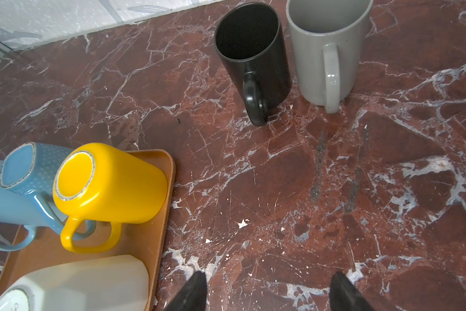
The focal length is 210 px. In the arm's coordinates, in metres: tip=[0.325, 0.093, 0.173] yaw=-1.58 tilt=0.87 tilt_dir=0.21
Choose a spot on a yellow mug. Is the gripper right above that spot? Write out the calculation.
Yellow mug: at (109, 187)
Going straight down, the gripper lands at: (299, 261)
Gap right in the picture ≈ -0.187 m
Gap up in the picture ≈ 0.072 m
Picture right, in the arm's axes = (cos(yaw), sin(yaw)) = (cos(-1.58), sin(-1.58)) = (-0.009, -1.000)
Picture up, in the arm's axes = (-sin(yaw), cos(yaw)) = (1.000, -0.009)
Move = gap right × picture right + gap up × picture up = -0.187 × (-0.009, -1.000) + 0.072 × (1.000, -0.009) = (0.074, 0.186) m
New position = tip + move = (0.325, 0.093) + (0.074, 0.186) = (0.399, 0.279) m
Distance to move = √(0.074² + 0.186²) = 0.200 m
Lined up (within 0.02 m)? 0.200 ≥ 0.02, so no
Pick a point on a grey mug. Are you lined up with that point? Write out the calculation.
Grey mug: at (330, 1)
Going straight down, the gripper lands at: (299, 261)
Gap right in the picture ≈ 0.061 m
Gap up in the picture ≈ 0.248 m
Picture right, in the arm's axes = (cos(yaw), sin(yaw)) = (cos(-1.58), sin(-1.58)) = (-0.009, -1.000)
Picture up, in the arm's axes = (-sin(yaw), cos(yaw)) = (1.000, -0.009)
Move = gap right × picture right + gap up × picture up = 0.061 × (-0.009, -1.000) + 0.248 × (1.000, -0.009) = (0.247, -0.063) m
New position = tip + move = (0.325, 0.093) + (0.247, -0.063) = (0.572, 0.030) m
Distance to move = √(0.247² + (-0.063)²) = 0.255 m
Lined up (within 0.02 m)? 0.255 ≥ 0.02, so no
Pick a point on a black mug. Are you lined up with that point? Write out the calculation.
Black mug: at (248, 35)
Going straight down, the gripper lands at: (299, 261)
Gap right in the picture ≈ -0.041 m
Gap up in the picture ≈ 0.258 m
Picture right, in the arm's axes = (cos(yaw), sin(yaw)) = (cos(-1.58), sin(-1.58)) = (-0.009, -1.000)
Picture up, in the arm's axes = (-sin(yaw), cos(yaw)) = (1.000, -0.009)
Move = gap right × picture right + gap up × picture up = -0.041 × (-0.009, -1.000) + 0.258 × (1.000, -0.009) = (0.258, 0.039) m
New position = tip + move = (0.325, 0.093) + (0.258, 0.039) = (0.583, 0.132) m
Distance to move = √(0.258² + 0.039²) = 0.261 m
Lined up (within 0.02 m)? 0.261 ≥ 0.02, so no
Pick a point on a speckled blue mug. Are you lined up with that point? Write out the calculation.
Speckled blue mug: at (31, 164)
Going straight down, the gripper lands at: (299, 261)
Gap right in the picture ≈ -0.284 m
Gap up in the picture ≈ 0.099 m
Picture right, in the arm's axes = (cos(yaw), sin(yaw)) = (cos(-1.58), sin(-1.58)) = (-0.009, -1.000)
Picture up, in the arm's axes = (-sin(yaw), cos(yaw)) = (1.000, -0.009)
Move = gap right × picture right + gap up × picture up = -0.284 × (-0.009, -1.000) + 0.099 × (1.000, -0.009) = (0.102, 0.283) m
New position = tip + move = (0.325, 0.093) + (0.102, 0.283) = (0.427, 0.376) m
Distance to move = √(0.102² + 0.283²) = 0.301 m
Lined up (within 0.02 m)? 0.301 ≥ 0.02, so no
